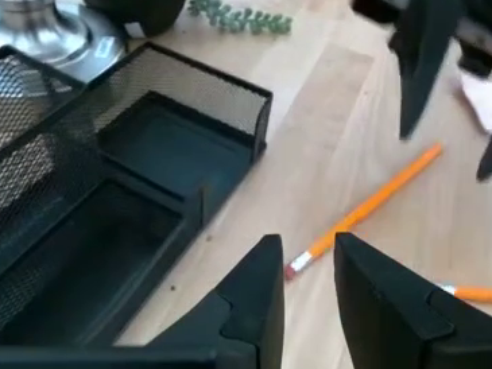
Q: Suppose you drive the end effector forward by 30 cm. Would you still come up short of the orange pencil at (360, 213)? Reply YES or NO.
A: NO
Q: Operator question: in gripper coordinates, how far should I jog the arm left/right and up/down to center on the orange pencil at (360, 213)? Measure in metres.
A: right 0.054 m, down 0.070 m
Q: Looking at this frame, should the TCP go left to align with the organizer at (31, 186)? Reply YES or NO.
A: YES
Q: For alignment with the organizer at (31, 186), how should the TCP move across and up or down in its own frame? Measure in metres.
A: left 0.119 m, down 0.020 m
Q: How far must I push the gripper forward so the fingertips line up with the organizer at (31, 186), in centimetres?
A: 9.1 cm
